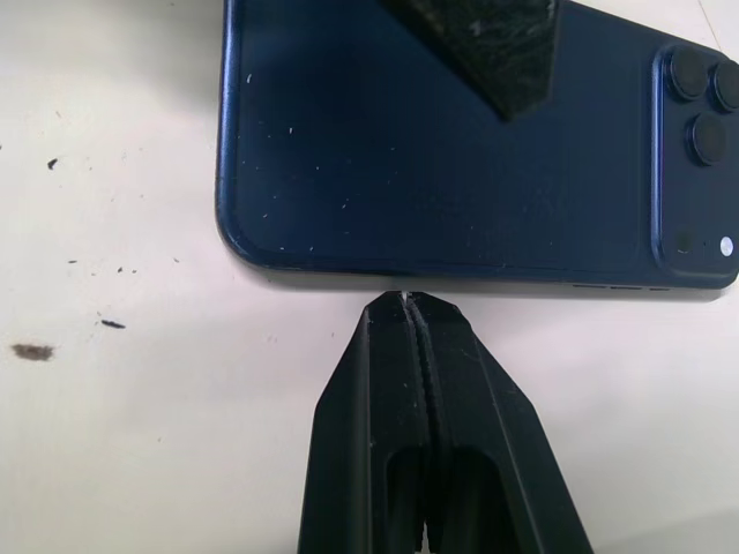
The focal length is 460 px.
depth of the surface at x=56, y=37
In cm, please. Roughly is fine.
Answer: 10cm
depth of the surface at x=588, y=399
In cm, please. Roughly is fine.
Answer: 12cm
depth of the surface at x=340, y=316
In cm, please. Roughly is fine.
Answer: 11cm
depth of the surface at x=634, y=259
In cm, please. Roughly is fine.
Answer: 13cm
